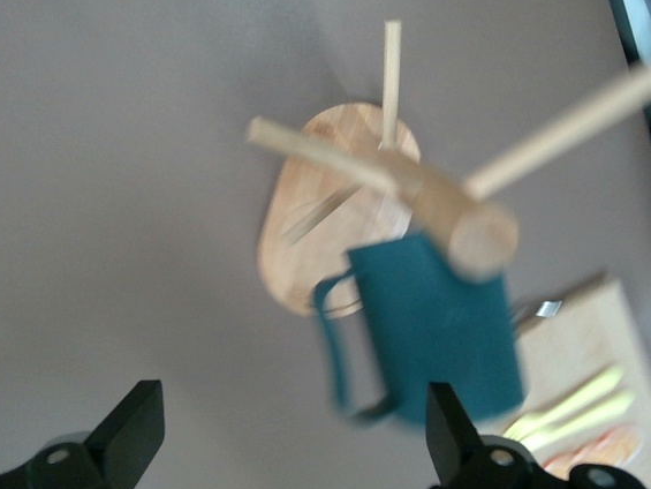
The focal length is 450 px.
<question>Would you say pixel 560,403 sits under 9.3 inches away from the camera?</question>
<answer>No</answer>
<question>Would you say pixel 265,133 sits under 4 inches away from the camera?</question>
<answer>No</answer>
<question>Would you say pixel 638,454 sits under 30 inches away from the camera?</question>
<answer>Yes</answer>
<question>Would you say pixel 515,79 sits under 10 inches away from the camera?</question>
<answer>No</answer>
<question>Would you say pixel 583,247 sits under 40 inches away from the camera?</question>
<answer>Yes</answer>
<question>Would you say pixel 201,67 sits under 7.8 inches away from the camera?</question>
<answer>No</answer>
